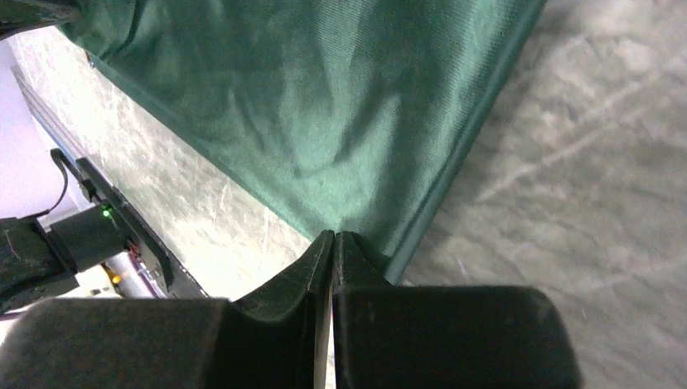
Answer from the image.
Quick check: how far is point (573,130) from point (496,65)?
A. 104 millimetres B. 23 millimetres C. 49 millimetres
B
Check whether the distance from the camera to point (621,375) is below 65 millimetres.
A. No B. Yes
A
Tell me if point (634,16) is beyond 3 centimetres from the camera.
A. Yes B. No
A
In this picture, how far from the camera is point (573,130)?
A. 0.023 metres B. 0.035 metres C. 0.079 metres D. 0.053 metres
C
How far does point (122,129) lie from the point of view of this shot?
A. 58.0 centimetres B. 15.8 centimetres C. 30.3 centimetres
C
